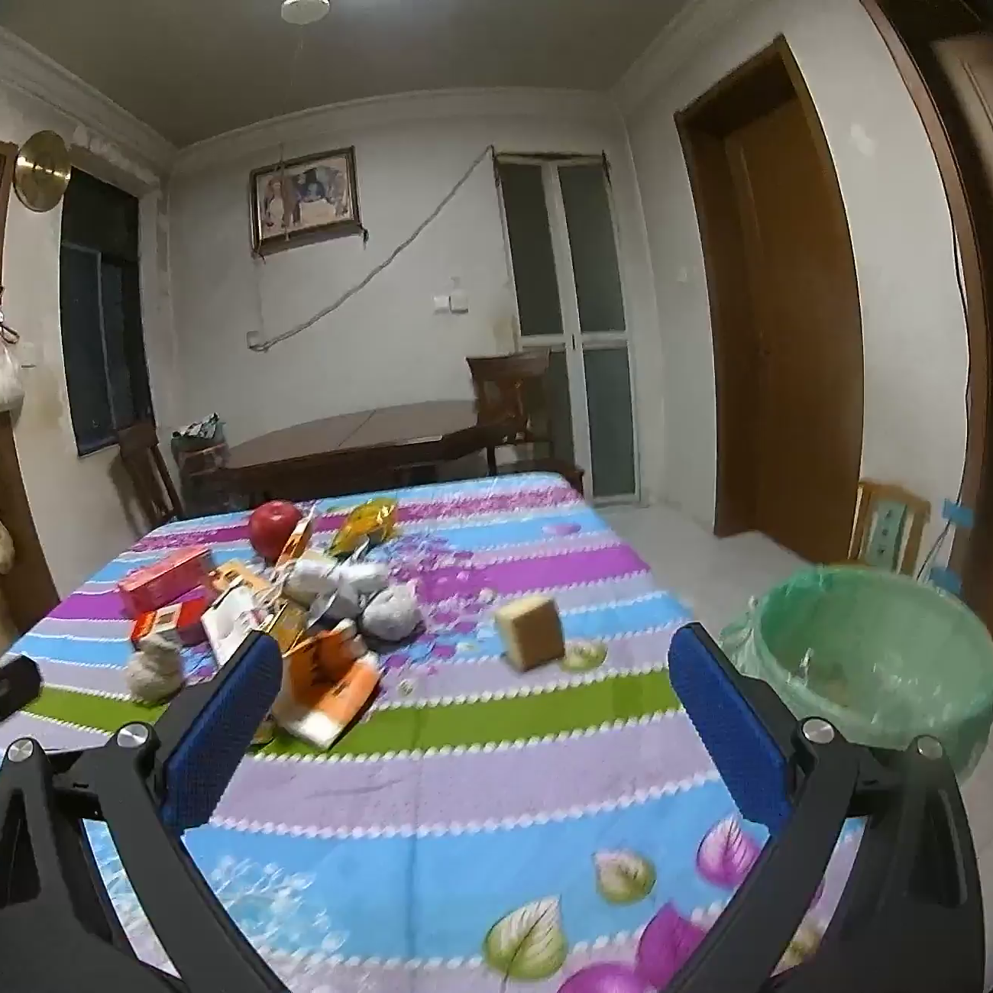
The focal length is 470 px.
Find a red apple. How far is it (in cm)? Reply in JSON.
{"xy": [276, 519], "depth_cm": 56.0}
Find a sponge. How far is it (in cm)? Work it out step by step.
Position in the image: (531, 629)
Opposite edges: (502, 641), (559, 622)
Size in pixels = sqrt((559 - 502)^2 + (641 - 622)^2) = 60 px
Real size ≈ 4.5 cm
Depth = focal length * real size / size in pixels = 470 * 4.5 / 60 = 35.2 cm
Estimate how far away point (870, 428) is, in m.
1.022
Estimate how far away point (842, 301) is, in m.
1.158
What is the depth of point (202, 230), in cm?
193.8
